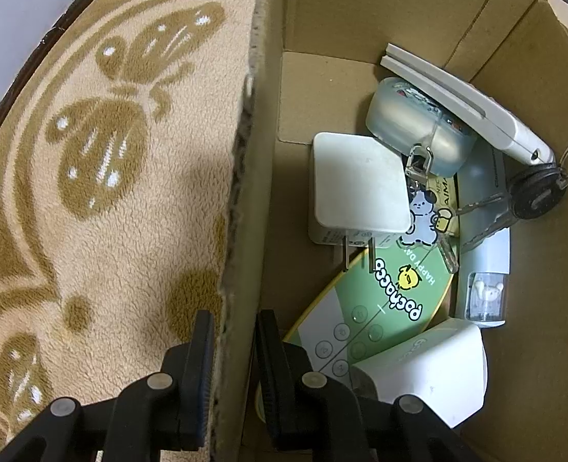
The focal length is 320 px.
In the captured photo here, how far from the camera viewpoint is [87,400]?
15.0 cm

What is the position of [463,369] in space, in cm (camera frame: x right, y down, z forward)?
(8.7, 6.3, 12.2)

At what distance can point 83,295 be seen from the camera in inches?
6.57

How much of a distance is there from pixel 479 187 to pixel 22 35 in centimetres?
119.6

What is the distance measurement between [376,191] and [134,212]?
13.7 cm

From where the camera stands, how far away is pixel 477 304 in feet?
0.48

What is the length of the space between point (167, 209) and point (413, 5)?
0.18 m

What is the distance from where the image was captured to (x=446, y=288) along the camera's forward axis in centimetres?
15.9

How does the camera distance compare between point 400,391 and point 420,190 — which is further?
point 420,190

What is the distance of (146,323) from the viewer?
161 mm

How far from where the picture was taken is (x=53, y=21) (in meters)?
0.69

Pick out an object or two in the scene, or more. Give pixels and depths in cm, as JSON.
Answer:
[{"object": "white charger", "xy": [358, 189], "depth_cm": 14.3}, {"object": "pale pouch", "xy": [417, 123], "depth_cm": 13.5}, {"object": "cardboard box", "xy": [245, 190], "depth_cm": 5.9}, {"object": "beige carpet", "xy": [114, 190], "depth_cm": 18.1}, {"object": "white case", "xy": [431, 368], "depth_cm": 12.0}, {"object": "green card", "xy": [382, 299], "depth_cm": 15.3}]

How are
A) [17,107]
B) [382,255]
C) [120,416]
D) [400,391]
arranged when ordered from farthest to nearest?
1. [17,107]
2. [382,255]
3. [400,391]
4. [120,416]

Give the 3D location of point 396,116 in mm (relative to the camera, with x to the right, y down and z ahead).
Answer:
(55, -54, 138)

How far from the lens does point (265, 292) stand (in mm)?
155

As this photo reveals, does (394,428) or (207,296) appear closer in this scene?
(394,428)

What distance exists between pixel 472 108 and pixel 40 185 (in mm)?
280

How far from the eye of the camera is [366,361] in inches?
5.31
